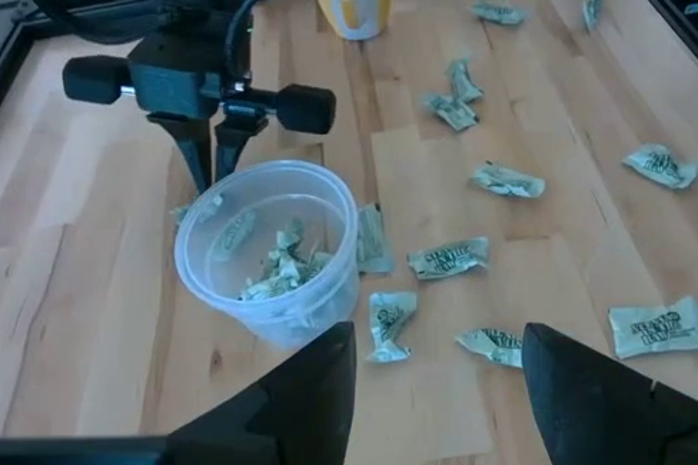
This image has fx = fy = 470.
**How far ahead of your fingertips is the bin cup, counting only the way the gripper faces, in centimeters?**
21.4

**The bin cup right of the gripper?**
No.

